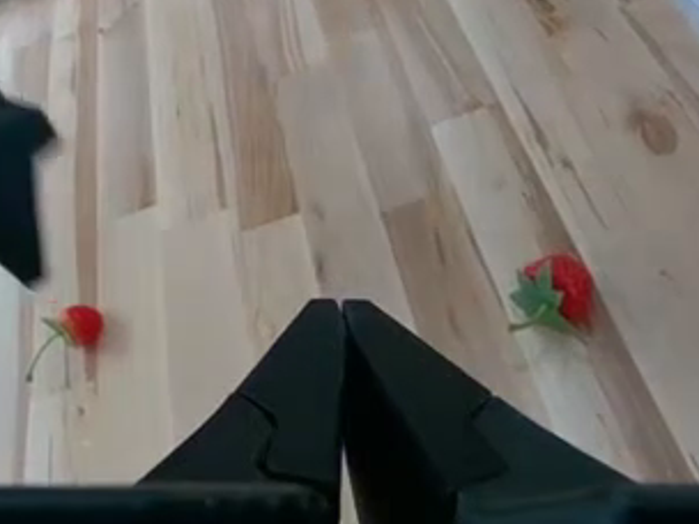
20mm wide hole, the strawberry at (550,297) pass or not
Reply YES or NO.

NO

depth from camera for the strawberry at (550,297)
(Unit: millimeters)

It's roughly 343mm from the lens.

